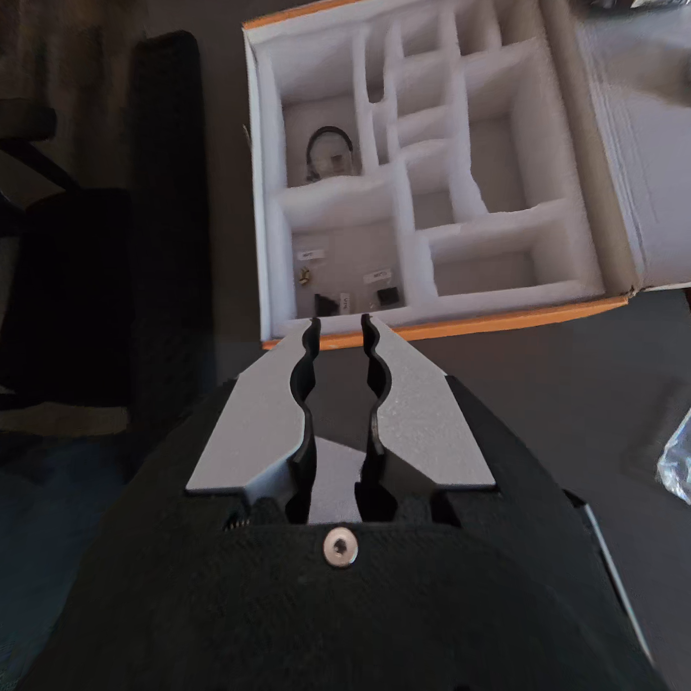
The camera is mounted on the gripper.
**Pixel (x=398, y=653) — depth in m? No need to be exact. Leave out the unit.**
0.04

**Which is further into the scene, pixel (x=122, y=680) or pixel (x=337, y=244)?**
pixel (x=337, y=244)

**depth of pixel (x=169, y=67)
Answer in m. No need to be exact. Leave out the unit.**
0.39

**How far is pixel (x=355, y=443) away from pixel (x=122, y=680) in m? No need to be exact. Leave out the unit.**
0.28

**Need depth of pixel (x=355, y=443) from the camera. Answer in m. No need to be exact. Leave out the unit.**
0.31

